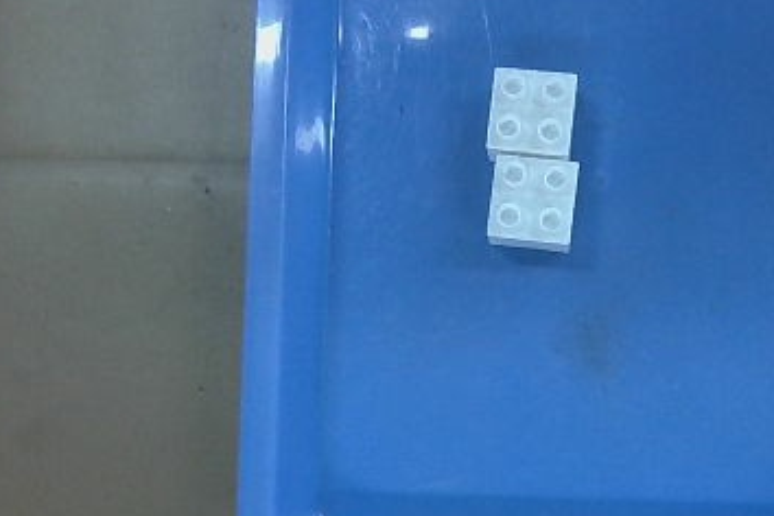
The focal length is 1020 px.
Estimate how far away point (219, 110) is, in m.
0.414
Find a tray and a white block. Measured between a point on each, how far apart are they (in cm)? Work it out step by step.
Tray: pixel (694, 418), depth ≈ 39.6 cm
White block: pixel (534, 189), depth ≈ 38.5 cm
Gap across the image ≈ 10.7 cm
Depth gap = 39.6 − 38.5 = 1.1 cm
Distance = √(gap across the image² + depth gap²) = √(10.7² + 1.1²) = 10.8 cm
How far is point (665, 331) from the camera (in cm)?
39.8
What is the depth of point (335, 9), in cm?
41.2
